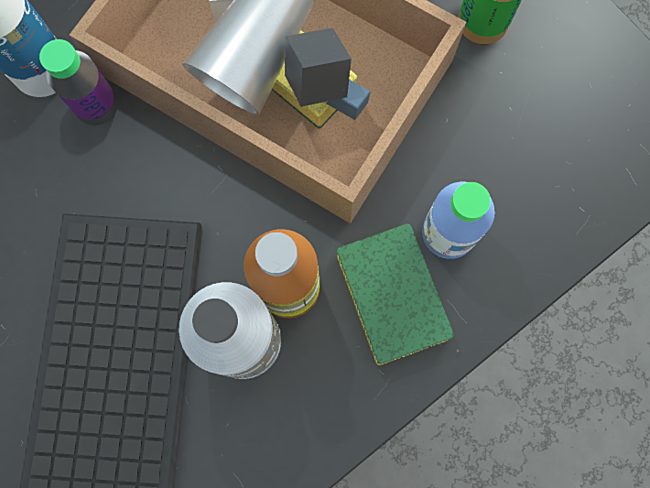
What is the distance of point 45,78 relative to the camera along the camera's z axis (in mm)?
691

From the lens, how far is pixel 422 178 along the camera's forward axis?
699 millimetres

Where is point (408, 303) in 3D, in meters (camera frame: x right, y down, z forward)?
(0.076, 0.054, 0.648)

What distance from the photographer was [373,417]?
65.1 cm

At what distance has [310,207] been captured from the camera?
69.3 centimetres

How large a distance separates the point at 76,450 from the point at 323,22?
47.1 cm

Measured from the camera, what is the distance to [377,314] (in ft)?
2.121

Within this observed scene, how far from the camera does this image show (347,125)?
0.708 metres

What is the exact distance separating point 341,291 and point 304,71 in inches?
8.07

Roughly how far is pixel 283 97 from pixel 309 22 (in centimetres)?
8.9

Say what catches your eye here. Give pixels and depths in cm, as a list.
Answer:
- bottle (283, 272): 51.9 cm
- block (352, 101): 65.0 cm
- sponge (394, 294): 65.0 cm

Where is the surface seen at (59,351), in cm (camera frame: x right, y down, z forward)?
(-23.8, 9.6, 64.9)

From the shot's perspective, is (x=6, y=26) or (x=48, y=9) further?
(x=48, y=9)

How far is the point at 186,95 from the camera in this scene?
0.639m

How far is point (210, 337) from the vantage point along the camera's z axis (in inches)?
19.53

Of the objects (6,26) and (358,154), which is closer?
(6,26)

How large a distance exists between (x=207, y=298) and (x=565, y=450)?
1.168 metres

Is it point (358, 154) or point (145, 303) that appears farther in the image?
point (358, 154)
